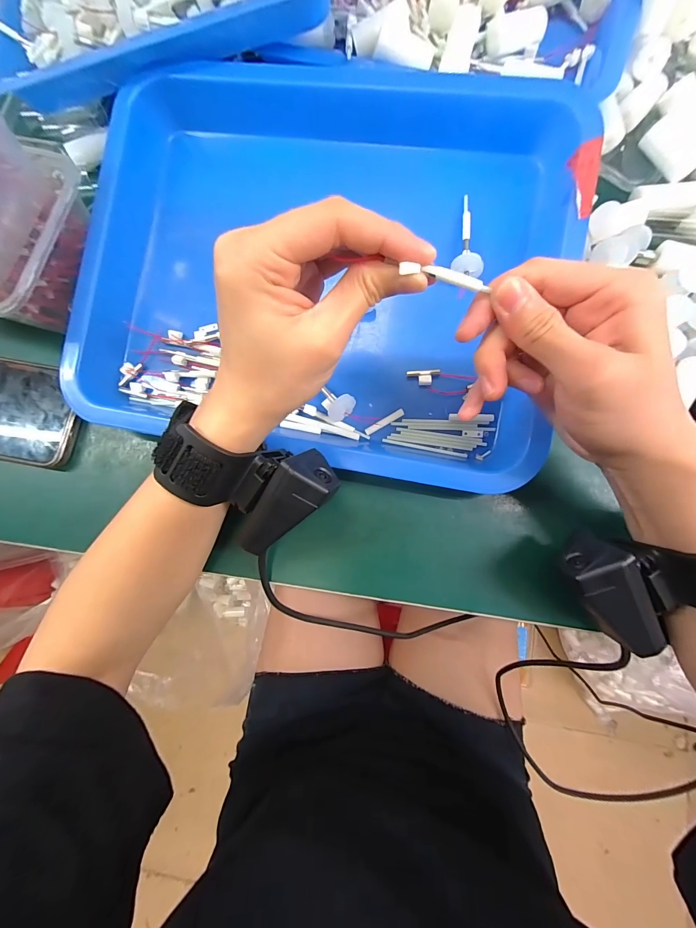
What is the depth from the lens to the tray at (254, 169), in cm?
24.9
